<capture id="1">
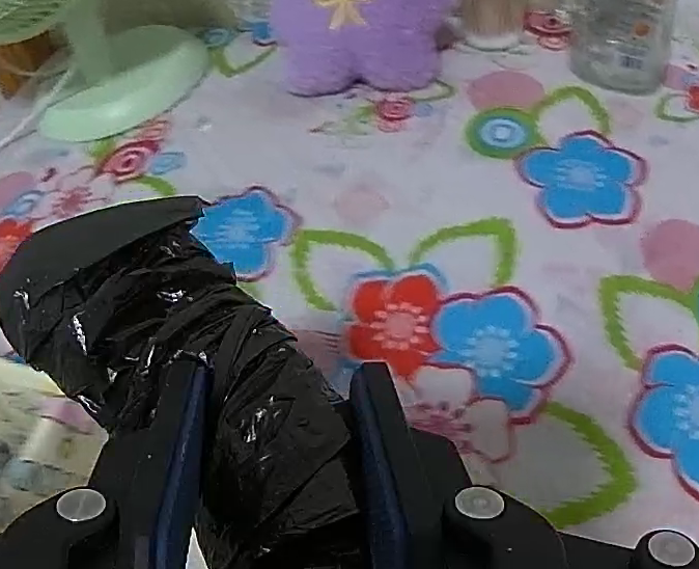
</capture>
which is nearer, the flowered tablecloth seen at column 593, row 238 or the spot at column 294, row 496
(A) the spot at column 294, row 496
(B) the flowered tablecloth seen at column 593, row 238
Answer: A
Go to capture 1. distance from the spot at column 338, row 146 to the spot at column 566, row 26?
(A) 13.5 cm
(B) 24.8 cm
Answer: B
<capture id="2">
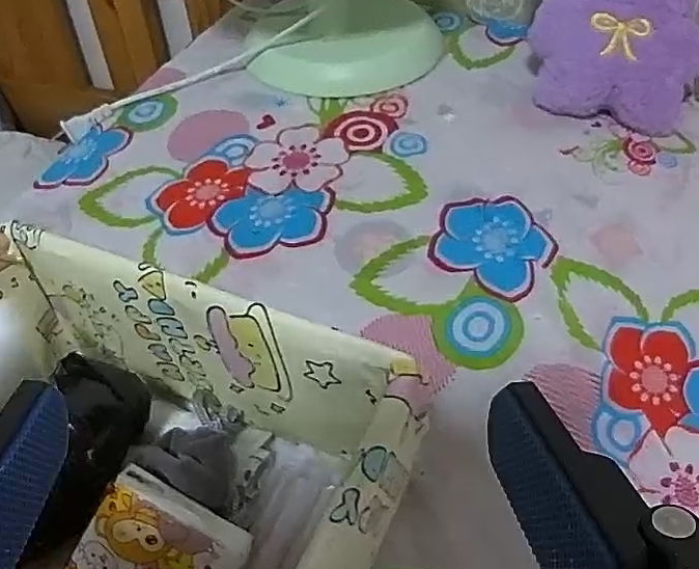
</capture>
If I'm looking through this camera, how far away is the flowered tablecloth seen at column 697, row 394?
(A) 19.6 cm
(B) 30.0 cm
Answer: B
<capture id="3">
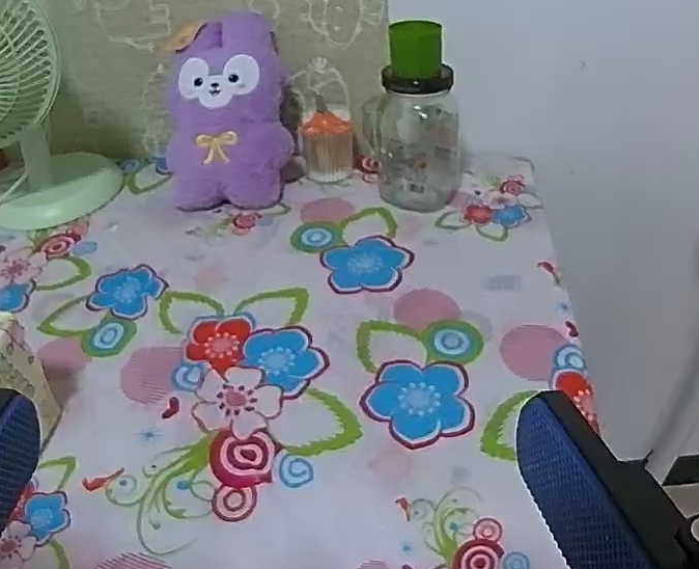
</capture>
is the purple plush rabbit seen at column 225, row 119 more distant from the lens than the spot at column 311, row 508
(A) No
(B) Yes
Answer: B
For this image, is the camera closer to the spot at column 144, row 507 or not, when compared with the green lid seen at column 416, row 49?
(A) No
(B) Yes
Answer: B
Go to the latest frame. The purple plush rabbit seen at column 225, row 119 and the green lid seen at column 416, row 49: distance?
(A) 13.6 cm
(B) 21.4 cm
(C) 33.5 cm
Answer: B
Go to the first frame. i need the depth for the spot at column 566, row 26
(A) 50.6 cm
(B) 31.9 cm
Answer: A
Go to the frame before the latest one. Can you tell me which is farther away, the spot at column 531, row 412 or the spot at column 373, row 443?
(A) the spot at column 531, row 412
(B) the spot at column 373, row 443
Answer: B
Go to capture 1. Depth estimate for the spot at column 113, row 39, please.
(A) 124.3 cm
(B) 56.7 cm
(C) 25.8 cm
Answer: B
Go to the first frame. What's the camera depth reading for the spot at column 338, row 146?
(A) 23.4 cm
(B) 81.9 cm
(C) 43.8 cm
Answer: C
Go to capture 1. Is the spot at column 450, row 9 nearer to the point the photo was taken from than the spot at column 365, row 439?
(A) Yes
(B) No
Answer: B
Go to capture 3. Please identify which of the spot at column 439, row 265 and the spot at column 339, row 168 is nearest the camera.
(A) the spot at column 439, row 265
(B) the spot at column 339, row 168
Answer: A
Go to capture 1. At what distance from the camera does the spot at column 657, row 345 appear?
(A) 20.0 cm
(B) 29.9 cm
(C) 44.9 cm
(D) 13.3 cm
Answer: B
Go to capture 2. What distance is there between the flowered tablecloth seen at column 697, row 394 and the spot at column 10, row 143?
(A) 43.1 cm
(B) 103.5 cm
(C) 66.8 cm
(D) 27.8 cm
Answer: C
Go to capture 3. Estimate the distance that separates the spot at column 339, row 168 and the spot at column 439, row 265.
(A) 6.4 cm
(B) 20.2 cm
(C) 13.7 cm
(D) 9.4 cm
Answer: B
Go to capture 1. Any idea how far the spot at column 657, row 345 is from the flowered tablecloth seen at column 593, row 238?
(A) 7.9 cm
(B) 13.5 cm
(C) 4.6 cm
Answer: A
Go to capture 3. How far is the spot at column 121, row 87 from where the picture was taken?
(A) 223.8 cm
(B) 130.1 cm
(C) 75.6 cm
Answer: C
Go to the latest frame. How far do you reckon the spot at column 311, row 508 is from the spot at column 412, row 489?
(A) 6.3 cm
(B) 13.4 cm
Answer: A
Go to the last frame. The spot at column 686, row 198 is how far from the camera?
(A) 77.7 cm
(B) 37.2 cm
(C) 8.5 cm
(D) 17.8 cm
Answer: A
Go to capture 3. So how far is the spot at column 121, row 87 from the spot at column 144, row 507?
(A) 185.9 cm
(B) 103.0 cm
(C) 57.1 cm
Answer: C
